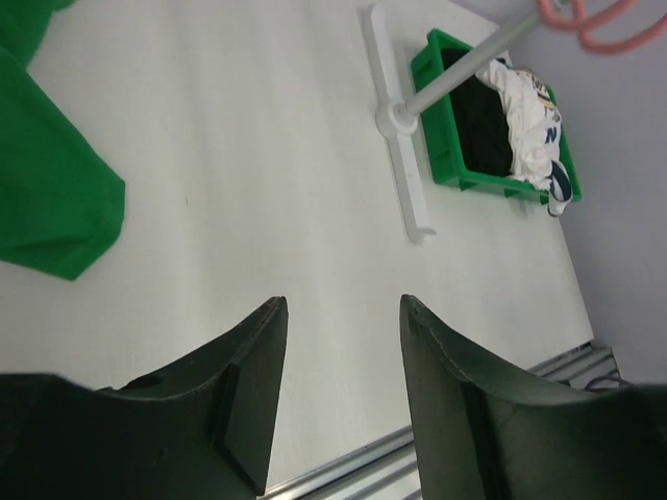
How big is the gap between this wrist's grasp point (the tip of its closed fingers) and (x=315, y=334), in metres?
0.294

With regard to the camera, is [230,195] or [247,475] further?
[230,195]

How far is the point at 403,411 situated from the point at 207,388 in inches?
17.83

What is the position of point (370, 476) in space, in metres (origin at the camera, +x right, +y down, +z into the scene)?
(0.034, 0.241, 0.430)

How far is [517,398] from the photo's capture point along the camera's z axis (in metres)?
0.057

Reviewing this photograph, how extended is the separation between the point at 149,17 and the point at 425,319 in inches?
17.79

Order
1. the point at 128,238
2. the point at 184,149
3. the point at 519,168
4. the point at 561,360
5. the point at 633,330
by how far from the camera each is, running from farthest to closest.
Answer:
the point at 633,330 > the point at 561,360 > the point at 519,168 > the point at 184,149 > the point at 128,238

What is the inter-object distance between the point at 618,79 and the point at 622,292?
41.1 centimetres

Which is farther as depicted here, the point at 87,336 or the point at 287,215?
the point at 287,215

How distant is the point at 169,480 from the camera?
2.29 inches

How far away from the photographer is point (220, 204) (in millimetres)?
408

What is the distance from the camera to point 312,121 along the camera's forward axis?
50.6 cm

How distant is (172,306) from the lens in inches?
14.08

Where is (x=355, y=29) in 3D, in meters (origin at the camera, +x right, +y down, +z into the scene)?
(0.025, -0.329, 0.602)

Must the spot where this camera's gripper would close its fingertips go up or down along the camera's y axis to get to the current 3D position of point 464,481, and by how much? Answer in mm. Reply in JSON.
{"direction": "down", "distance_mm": 21}

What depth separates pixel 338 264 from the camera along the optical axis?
1.558 ft

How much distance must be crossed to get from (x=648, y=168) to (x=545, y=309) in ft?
1.089

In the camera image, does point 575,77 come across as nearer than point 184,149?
No

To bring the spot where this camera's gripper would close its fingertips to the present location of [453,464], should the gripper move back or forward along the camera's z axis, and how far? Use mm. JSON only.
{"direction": "back", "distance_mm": 75}

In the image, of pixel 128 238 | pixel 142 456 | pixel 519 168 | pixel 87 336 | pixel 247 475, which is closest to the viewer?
pixel 142 456

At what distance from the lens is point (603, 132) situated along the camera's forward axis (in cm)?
79.9

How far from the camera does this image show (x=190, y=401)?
58mm

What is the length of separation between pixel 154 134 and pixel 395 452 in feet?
1.380

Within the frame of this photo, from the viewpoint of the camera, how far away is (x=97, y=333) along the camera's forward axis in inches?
12.59

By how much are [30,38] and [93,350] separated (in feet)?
0.860

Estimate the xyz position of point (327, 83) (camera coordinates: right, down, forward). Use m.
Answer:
(-0.015, -0.221, 0.538)

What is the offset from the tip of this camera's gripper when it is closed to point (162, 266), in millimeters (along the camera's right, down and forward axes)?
(-158, -5, 212)
